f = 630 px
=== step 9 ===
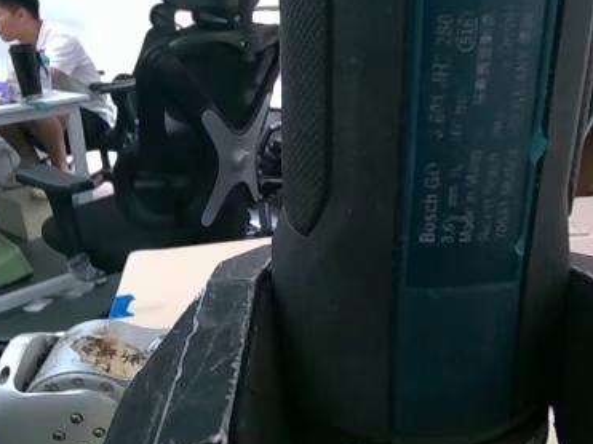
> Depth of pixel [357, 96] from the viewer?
2.4 in
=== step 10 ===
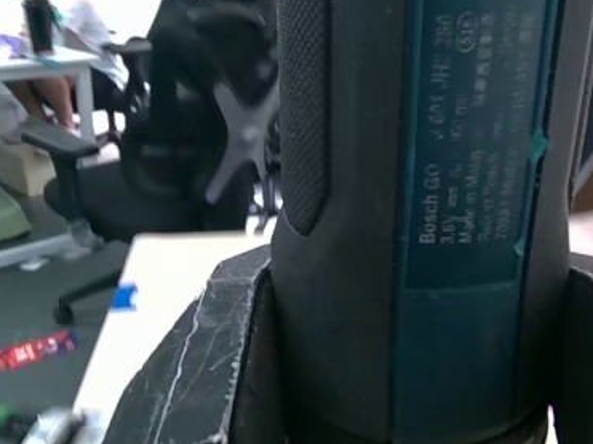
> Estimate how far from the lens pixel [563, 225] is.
2.7 in
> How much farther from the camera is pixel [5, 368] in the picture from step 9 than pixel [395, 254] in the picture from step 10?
9.7 in
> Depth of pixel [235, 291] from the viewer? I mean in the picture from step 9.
3.0 in
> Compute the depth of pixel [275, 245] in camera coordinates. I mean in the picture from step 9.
3.1 in
